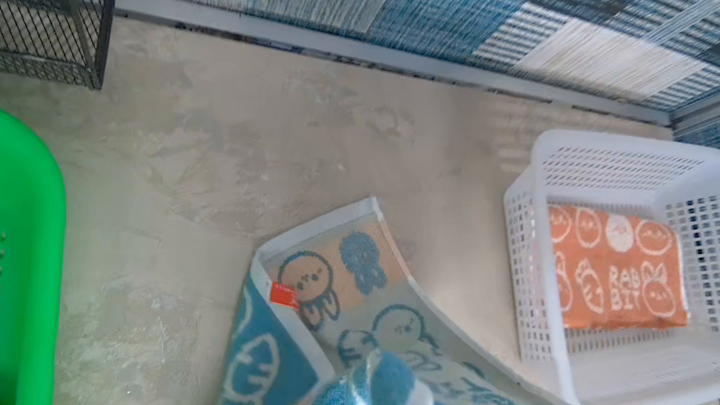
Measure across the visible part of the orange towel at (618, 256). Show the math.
Real span ~ 13.4 cm
Opposite edges: (618, 215), (619, 327)
Apparent span = sqrt((619 - 618)**2 + (327 - 215)**2) = 112 px
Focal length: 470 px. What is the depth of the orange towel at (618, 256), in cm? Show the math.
Distance = focal length * real span / apparent span = 470 * 13.4 / 112 = 56.2 cm
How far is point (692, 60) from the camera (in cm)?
64.2
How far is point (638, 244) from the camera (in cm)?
62.4
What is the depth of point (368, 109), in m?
0.517
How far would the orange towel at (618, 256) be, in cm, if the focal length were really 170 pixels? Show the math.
Distance = focal length * real span / apparent span = 170 * 13.4 / 112 = 20.3 cm
